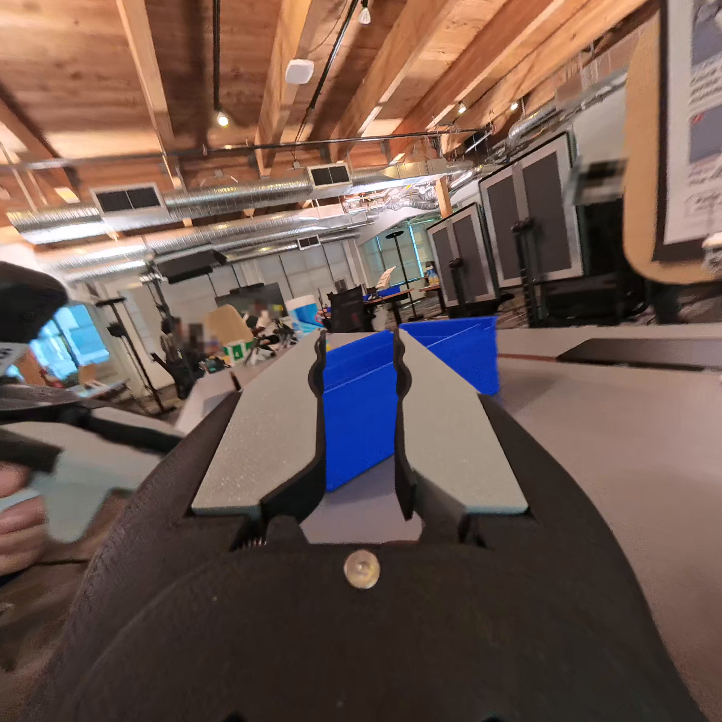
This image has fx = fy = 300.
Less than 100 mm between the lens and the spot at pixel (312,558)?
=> Yes.
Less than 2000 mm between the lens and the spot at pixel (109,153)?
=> No.
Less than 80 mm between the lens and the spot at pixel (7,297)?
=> No.
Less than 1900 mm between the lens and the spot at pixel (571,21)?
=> No.
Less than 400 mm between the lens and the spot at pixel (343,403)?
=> Yes.
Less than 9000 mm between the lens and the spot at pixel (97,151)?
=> Yes.
